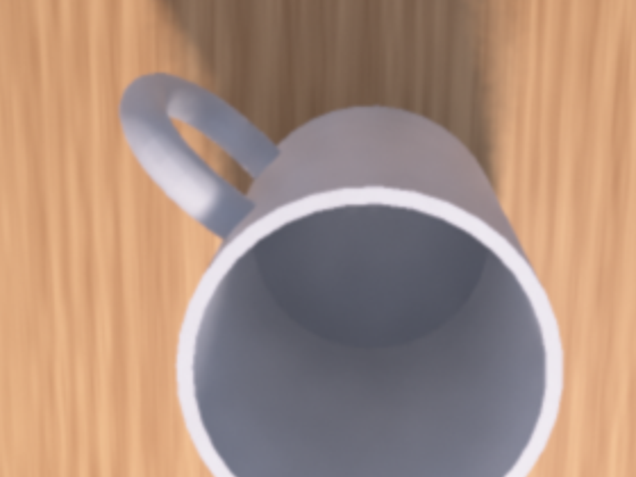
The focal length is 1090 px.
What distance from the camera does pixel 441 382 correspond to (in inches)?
10.90

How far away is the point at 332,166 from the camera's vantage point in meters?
0.222

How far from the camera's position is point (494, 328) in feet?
0.891

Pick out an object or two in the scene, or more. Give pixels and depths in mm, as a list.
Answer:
- mug (353, 321): 315 mm

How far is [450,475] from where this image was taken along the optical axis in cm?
22.9
